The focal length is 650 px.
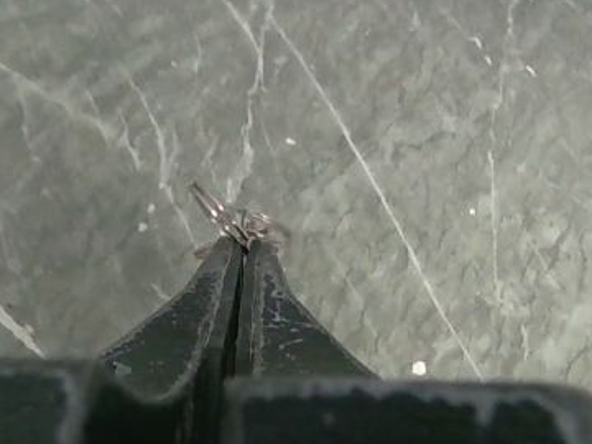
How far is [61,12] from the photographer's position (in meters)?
0.330

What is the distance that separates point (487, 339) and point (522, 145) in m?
0.130

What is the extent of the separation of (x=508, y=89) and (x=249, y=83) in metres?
0.172

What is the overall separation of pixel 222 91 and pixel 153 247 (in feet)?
0.322

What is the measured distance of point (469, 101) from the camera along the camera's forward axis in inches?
15.51

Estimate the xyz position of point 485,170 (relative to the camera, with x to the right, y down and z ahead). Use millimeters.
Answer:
(110, -30, 374)

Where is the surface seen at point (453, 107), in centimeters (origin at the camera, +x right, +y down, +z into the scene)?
(9.5, -6.9, 38.8)

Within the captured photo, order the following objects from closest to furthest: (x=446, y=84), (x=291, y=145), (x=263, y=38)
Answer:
(x=291, y=145)
(x=263, y=38)
(x=446, y=84)

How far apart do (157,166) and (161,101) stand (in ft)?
0.128

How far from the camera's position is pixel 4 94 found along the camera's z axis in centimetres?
30.1

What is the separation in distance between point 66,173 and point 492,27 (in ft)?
0.973

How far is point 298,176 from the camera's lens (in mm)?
332

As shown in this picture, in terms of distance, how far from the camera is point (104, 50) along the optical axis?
12.94 inches

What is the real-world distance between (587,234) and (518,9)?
173mm

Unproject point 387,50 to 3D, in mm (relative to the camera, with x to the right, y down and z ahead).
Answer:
(56, -106, 392)

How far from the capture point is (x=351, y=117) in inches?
14.17

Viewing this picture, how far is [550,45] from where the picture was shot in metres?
0.442

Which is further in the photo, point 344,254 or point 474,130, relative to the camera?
point 474,130

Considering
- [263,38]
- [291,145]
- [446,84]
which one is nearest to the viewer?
[291,145]

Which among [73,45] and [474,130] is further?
[474,130]

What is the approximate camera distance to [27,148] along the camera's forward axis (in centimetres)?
29.3

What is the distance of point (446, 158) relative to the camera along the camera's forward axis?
1.210ft

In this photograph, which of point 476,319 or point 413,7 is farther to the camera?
point 413,7
